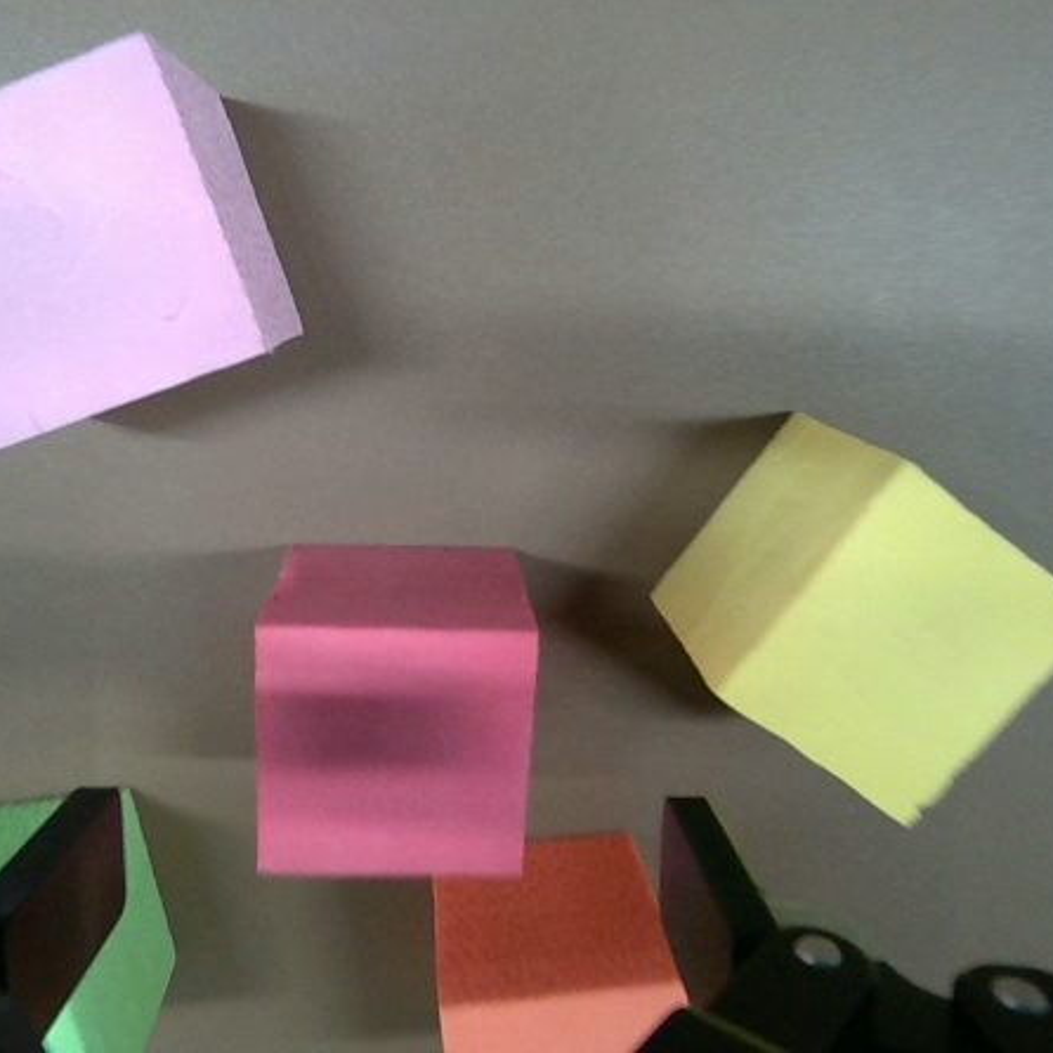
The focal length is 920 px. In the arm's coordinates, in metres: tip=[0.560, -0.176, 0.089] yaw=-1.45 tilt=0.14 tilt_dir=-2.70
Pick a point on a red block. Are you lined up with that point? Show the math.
Red block: at (393, 711)
Where the gripper would land: (396, 750)
Error right in the picture ~ 0.000 m
Error up in the picture ~ 0.009 m
Picture right, in the arm's axes = (cos(yaw), sin(yaw)) = (cos(-1.45), sin(-1.45)) = (0.121, -0.993)
Picture up, in the arm's axes = (-sin(yaw), cos(yaw)) = (0.993, 0.121)
Move = error right * picture right + error up * picture up = 0.000 * (0.121, -0.993) + 0.009 * (0.993, 0.121) = (0.009, 0.001) m
Target = tip + move = (0.560, -0.176) + (0.009, 0.001) = (0.569, -0.175) m
Length of the move = sqrt(0.009**2 + 0.001**2) = 0.009 m
Lined up (within 0.02 m)? 0.009 < 0.02, so yes
